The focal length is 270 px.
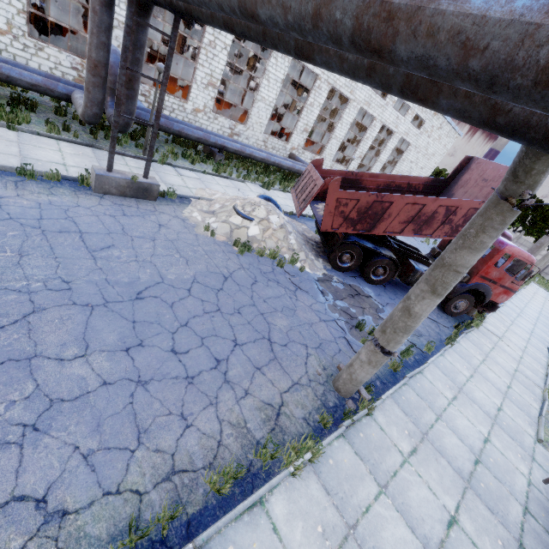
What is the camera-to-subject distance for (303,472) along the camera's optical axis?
13.9ft

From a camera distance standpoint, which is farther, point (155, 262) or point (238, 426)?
point (155, 262)

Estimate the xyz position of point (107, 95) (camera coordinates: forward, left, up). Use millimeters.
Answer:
(10516, 6392, 6852)

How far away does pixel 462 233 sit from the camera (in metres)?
3.78

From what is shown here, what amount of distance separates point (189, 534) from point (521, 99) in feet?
16.1

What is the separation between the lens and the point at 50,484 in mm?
2990

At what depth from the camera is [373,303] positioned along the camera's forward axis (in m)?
10.1

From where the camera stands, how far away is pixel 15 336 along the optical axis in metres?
4.00

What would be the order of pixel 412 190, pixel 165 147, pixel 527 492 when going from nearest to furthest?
pixel 527 492, pixel 412 190, pixel 165 147

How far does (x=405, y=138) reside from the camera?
3166 cm

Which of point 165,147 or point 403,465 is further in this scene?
point 165,147

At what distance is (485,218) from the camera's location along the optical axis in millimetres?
3508

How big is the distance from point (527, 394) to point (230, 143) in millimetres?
17242

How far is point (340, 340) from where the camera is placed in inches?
291

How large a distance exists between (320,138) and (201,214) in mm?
40075

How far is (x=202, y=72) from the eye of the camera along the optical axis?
1627cm

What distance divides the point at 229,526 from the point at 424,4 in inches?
206

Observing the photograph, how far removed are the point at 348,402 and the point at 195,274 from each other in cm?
458

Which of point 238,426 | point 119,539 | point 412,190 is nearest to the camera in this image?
point 119,539

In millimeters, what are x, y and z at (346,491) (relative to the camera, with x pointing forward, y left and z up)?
(4301, -1122, -3394)

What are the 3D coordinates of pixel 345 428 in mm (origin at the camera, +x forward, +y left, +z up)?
(5039, -1299, -2827)

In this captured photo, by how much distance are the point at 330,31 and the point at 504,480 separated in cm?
869

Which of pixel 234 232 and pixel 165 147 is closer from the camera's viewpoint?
pixel 234 232
